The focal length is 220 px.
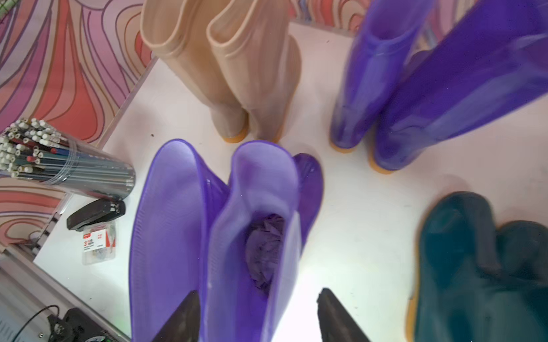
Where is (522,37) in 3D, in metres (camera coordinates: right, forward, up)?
(0.177, 0.172, 0.089)

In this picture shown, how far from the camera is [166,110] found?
0.506m

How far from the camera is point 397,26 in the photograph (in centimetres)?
19.6

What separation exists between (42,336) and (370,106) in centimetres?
66.6

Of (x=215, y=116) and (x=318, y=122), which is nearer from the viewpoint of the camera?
(x=215, y=116)

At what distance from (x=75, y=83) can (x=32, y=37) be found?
0.322 feet

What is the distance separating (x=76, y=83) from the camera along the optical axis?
46.5cm

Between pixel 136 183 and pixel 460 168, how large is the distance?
2.067 ft

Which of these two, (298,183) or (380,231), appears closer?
(298,183)

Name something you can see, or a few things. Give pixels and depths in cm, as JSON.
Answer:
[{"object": "black stapler", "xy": [97, 214], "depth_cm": 40.2}, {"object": "little staple pack", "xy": [98, 244], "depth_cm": 40.1}]

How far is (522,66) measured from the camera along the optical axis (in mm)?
176

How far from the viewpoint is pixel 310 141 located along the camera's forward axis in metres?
0.459

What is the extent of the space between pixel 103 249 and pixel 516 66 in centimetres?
59.3

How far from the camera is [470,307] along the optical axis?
26.6cm

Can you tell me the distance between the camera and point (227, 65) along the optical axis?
0.234 meters

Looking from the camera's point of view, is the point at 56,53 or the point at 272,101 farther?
the point at 56,53

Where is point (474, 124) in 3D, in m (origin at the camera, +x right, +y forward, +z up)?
(0.209, 0.247, 0.045)

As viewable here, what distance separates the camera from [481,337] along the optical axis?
0.797 feet
